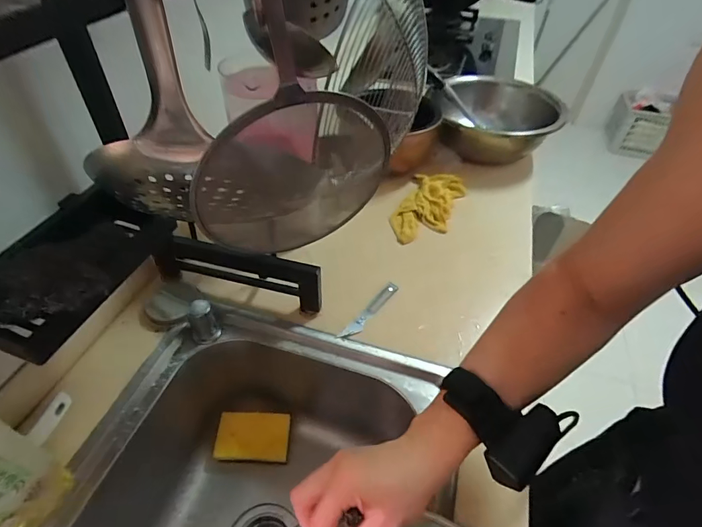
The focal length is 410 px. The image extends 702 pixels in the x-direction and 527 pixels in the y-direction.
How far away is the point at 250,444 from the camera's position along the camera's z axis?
0.607 metres

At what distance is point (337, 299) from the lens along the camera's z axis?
2.140 feet

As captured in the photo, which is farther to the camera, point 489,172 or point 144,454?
point 489,172

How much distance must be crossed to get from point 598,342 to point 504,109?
712 millimetres

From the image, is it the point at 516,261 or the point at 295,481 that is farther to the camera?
the point at 516,261

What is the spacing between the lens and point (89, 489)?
428mm

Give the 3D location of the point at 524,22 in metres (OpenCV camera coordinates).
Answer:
(0.671, -0.930, 1.658)

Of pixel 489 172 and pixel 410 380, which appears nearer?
pixel 410 380

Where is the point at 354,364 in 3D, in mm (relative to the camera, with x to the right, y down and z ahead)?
(4, 140, 549)

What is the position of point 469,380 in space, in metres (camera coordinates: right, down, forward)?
(0.106, 0.107, 0.367)

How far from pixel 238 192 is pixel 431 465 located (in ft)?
0.874

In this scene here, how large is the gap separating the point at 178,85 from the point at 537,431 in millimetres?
362

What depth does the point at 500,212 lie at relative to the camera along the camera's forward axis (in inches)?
32.32

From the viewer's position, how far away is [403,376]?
53.5 centimetres

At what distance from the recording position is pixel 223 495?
1.949 ft

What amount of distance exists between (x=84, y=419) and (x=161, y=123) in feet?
1.478

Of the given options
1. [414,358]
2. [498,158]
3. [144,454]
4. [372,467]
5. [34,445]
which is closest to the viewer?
[372,467]

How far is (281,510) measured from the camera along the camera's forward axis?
58.0 cm

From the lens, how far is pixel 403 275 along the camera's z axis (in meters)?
0.671

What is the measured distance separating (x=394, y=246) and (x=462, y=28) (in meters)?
1.209

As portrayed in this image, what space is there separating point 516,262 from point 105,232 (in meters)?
0.631

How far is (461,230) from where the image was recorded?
0.760 metres

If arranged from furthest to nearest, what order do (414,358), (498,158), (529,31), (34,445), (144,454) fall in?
(529,31), (498,158), (144,454), (414,358), (34,445)
